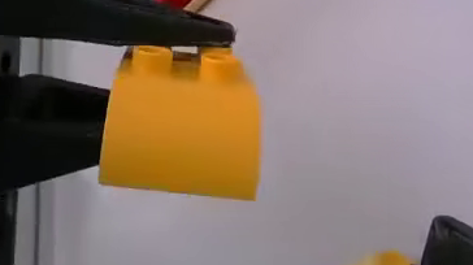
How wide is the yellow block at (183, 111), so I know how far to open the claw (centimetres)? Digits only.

3.3

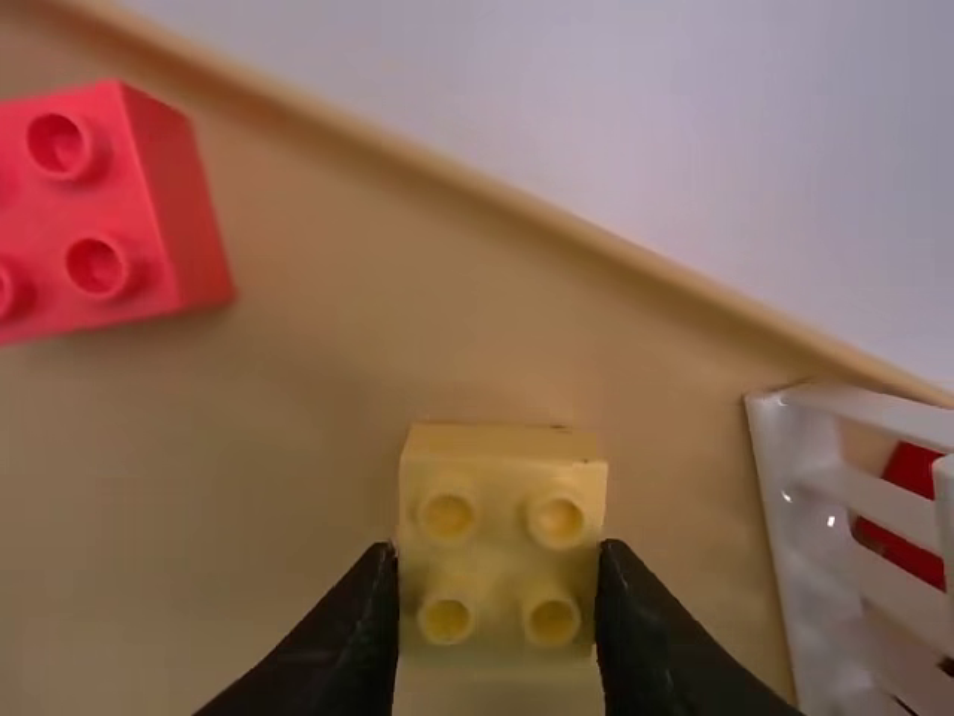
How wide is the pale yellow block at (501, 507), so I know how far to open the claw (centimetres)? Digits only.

3.1

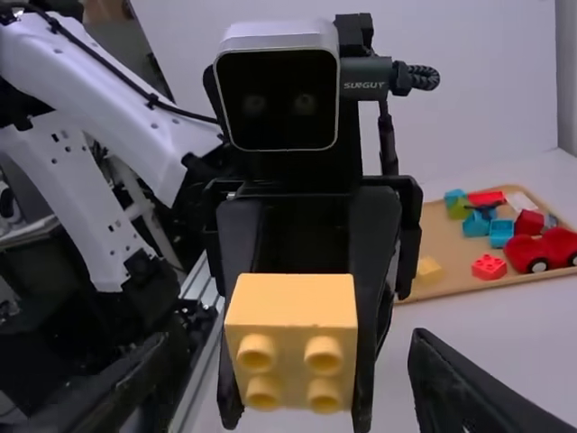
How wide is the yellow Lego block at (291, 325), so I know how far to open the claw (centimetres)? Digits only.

3.2

